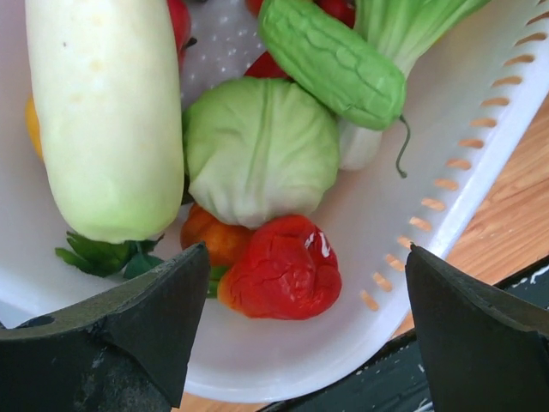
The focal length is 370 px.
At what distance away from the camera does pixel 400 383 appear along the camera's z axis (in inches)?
13.28

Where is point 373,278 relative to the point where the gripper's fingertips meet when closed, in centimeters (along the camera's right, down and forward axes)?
(3.9, 1.9, 4.3)

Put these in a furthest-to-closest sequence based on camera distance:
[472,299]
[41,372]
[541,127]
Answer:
[541,127]
[472,299]
[41,372]

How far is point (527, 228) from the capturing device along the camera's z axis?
321 millimetres

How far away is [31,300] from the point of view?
18.8 centimetres

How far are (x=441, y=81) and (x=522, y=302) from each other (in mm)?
181

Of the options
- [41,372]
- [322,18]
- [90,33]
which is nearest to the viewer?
[41,372]

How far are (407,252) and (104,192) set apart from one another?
153 mm

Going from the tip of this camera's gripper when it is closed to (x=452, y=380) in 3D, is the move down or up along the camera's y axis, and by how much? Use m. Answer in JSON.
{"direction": "down", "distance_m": 0.029}

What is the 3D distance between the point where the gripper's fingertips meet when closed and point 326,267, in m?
0.06

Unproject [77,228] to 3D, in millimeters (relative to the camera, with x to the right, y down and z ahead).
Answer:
(-101, 12, 201)

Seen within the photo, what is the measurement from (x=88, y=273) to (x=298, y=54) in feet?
0.56

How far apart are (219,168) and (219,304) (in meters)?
0.09

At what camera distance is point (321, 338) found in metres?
0.19

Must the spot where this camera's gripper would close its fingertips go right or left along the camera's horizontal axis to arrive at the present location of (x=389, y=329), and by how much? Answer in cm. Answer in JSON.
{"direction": "right", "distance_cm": 4.4}

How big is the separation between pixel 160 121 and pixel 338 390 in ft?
0.93

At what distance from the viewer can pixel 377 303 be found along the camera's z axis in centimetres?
18.0

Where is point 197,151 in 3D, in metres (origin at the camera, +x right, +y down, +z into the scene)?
(-0.041, -0.030, 0.207)

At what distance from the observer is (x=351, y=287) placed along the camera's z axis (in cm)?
20.2

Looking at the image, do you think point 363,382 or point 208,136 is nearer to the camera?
point 208,136

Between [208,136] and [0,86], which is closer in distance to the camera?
[208,136]

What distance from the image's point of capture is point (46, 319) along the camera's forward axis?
81 mm

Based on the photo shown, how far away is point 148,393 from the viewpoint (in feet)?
0.31

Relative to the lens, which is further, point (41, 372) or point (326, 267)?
point (326, 267)

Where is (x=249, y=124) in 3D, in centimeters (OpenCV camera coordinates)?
(-1.3, -4.3, 20.0)

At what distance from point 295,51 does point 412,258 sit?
0.14 meters

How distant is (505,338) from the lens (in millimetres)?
70
